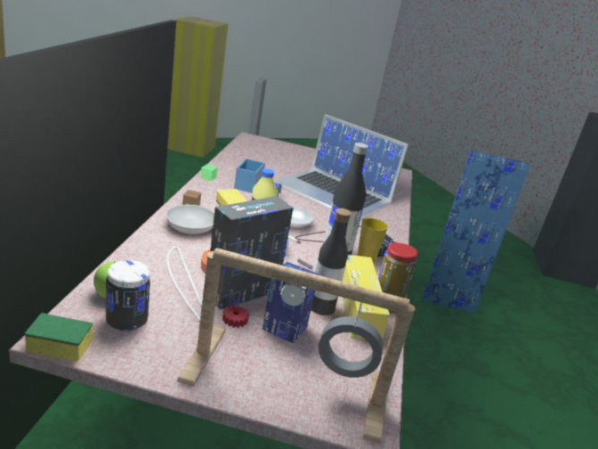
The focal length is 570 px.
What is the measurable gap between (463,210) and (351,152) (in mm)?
936

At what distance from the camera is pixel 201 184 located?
5.543 ft

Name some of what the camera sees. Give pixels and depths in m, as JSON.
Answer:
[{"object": "laptop", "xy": [338, 162], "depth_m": 1.871}, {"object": "bin", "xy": [247, 176], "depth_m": 1.677}, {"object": "box", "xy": [284, 314], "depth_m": 1.083}, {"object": "bottle", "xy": [332, 262], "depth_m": 1.141}]

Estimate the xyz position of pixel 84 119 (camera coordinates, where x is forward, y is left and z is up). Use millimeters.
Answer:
(1599, 612, 298)

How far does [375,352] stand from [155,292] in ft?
1.60

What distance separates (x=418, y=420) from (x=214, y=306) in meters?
1.36

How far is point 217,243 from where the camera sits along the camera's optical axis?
43.89 inches

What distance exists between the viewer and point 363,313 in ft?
3.66

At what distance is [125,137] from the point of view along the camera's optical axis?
1.89m

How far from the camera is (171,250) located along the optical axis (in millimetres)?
1317

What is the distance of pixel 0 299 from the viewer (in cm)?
140.6

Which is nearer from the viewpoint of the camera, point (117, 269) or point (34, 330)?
point (34, 330)

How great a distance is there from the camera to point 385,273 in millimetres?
1213

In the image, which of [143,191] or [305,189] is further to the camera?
[143,191]

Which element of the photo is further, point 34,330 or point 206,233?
point 206,233

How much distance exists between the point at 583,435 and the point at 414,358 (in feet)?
2.19

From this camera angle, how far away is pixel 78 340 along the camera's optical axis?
0.94 metres

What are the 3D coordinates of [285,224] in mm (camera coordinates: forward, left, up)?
(1162, 28, 1)
